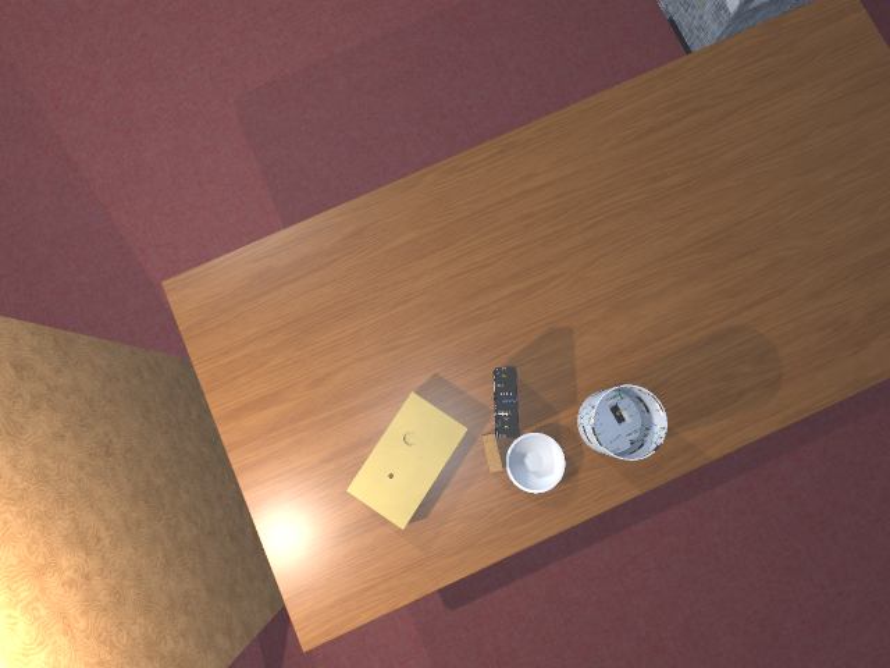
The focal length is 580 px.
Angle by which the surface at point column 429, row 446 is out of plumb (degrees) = 90
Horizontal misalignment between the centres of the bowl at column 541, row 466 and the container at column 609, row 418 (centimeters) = 15.0
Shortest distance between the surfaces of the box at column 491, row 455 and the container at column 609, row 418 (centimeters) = 14.5
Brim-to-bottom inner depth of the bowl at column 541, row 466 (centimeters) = 2.6
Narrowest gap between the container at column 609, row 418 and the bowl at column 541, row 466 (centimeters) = 4.4
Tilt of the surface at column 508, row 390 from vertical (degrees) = 90
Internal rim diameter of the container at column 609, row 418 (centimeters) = 11.1
